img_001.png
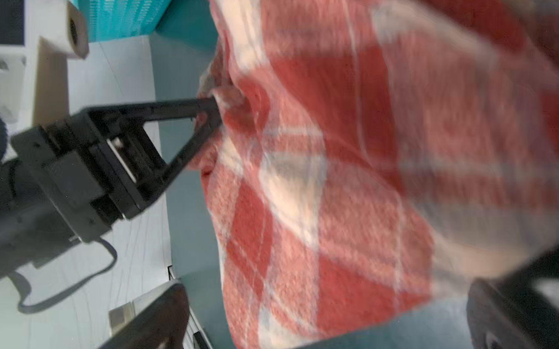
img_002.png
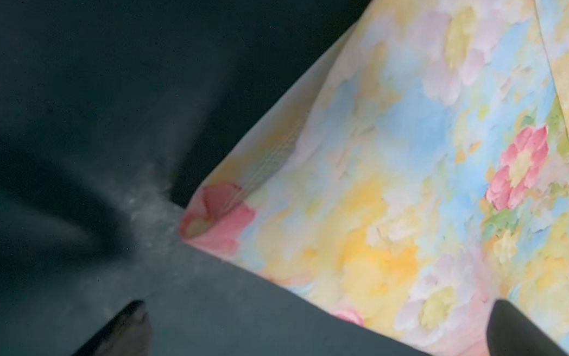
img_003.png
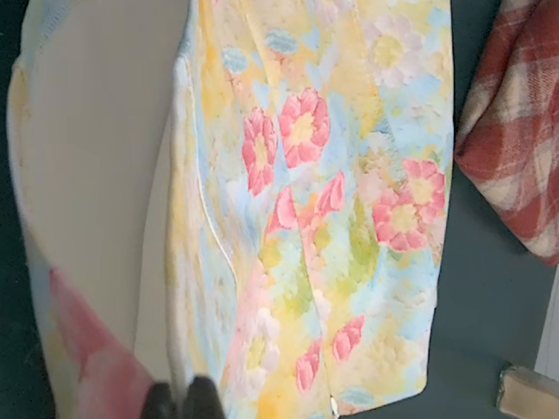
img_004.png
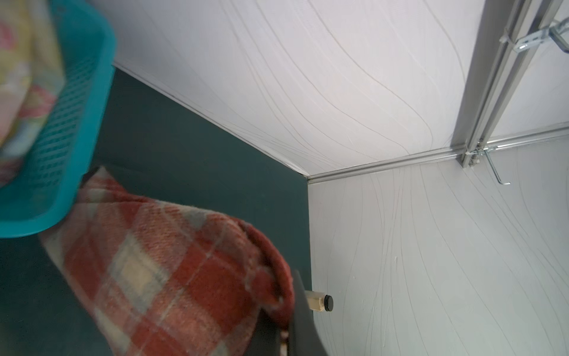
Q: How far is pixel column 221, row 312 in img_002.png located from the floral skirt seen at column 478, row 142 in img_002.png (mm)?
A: 118
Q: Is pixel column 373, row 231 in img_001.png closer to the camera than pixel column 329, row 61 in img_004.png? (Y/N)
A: Y
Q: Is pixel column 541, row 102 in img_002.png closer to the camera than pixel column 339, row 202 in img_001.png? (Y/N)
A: N
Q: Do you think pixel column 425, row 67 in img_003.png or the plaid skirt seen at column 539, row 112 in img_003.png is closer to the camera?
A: pixel column 425, row 67 in img_003.png
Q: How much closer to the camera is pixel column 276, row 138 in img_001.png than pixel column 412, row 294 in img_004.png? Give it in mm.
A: 479
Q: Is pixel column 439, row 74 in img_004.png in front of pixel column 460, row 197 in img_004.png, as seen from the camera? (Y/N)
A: Y
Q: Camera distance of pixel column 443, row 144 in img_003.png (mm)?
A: 363
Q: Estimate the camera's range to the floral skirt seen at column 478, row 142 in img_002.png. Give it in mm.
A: 148
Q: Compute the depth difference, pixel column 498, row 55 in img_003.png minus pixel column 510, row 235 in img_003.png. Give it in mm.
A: -124
